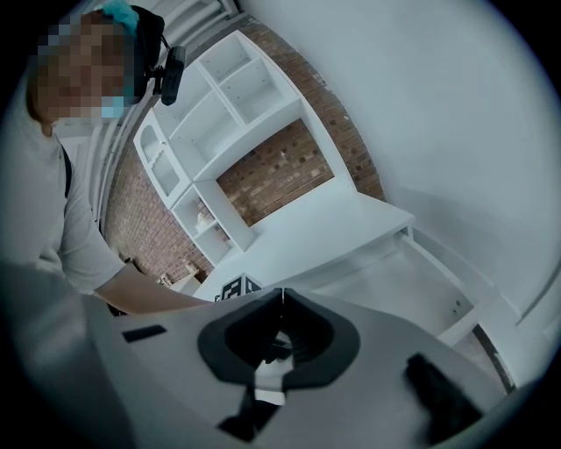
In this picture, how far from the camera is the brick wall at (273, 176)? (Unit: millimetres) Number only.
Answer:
909
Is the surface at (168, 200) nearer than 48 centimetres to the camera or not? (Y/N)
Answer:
N.
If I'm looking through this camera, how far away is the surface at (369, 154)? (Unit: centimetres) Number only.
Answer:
76.9
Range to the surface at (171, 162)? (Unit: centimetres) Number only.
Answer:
60.6
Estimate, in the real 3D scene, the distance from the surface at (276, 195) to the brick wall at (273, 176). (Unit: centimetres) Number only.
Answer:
13.5
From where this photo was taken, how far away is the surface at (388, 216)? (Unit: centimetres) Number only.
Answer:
30.3
